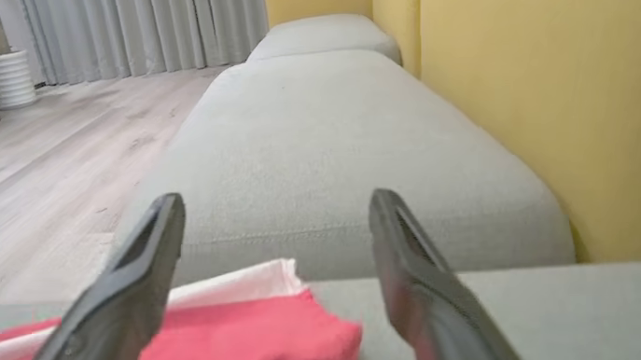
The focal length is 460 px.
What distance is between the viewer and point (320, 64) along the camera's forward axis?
4.016ft

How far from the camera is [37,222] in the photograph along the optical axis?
133.5cm

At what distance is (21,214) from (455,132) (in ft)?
4.44

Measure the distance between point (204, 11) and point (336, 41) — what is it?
2.08 m

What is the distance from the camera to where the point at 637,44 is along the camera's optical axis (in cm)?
45.7

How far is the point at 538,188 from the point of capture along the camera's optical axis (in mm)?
578

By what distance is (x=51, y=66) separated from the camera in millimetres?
3522

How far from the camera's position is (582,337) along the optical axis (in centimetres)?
30.1

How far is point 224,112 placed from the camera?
895mm

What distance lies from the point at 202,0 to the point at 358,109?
301.1cm

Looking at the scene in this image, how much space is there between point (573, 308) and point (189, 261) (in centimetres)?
37.7

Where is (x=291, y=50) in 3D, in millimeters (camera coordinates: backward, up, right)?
(-1695, 480, -109)

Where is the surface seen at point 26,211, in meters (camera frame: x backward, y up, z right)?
(-1.406, -0.104, -0.958)

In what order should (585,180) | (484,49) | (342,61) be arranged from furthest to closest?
(342,61) > (484,49) > (585,180)

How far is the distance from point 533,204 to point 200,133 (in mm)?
530

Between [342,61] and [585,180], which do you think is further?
[342,61]

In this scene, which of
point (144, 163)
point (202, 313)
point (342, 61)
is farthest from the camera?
point (144, 163)

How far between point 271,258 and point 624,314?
0.33 metres

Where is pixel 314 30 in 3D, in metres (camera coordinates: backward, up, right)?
(-2.057, 0.672, -0.027)

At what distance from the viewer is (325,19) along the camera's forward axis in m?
2.41

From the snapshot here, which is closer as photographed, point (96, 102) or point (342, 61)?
point (342, 61)

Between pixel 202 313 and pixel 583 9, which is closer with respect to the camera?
pixel 202 313

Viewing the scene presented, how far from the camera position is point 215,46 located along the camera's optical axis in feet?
11.54
